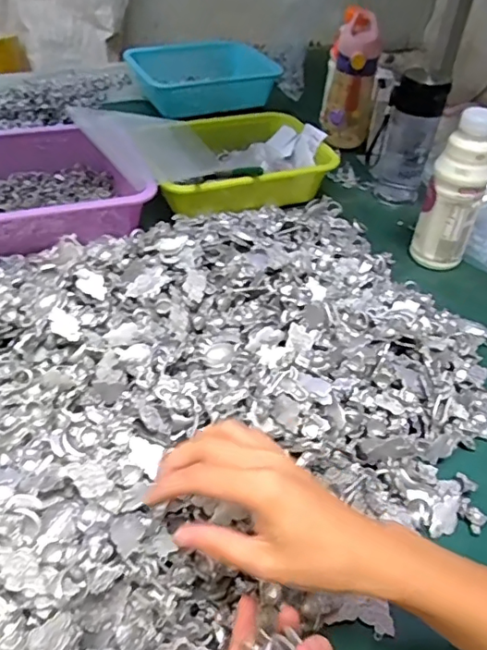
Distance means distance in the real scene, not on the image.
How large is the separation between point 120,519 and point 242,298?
0.253 metres

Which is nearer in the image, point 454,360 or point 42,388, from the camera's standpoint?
point 42,388

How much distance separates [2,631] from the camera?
32.1cm

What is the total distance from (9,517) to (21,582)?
0.132ft

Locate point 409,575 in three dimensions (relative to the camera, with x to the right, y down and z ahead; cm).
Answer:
(9.1, 13.7, 29.2)

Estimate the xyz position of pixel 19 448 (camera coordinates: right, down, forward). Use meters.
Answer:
(-0.171, 0.095, 0.413)

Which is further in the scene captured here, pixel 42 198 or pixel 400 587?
pixel 42 198

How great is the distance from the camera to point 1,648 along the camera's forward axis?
0.316 metres

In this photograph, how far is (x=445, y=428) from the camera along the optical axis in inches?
19.70

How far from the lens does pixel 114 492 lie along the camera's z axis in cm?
37.3

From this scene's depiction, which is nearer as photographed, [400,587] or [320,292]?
[400,587]

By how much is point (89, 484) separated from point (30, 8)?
1.704m

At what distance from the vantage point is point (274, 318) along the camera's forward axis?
1.760 feet

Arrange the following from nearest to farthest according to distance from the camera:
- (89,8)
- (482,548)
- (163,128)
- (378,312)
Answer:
(482,548), (378,312), (163,128), (89,8)

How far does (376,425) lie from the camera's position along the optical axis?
1.502ft

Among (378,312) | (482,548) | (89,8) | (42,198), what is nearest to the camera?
(482,548)

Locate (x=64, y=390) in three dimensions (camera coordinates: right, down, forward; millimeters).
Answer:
(-153, 56, 464)

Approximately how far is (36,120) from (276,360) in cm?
68.9

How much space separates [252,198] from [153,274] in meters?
0.282

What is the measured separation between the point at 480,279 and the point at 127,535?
56.8 cm

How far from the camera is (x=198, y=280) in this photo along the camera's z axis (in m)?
0.544

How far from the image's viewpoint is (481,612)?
29.4 cm

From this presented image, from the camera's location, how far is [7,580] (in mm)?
333
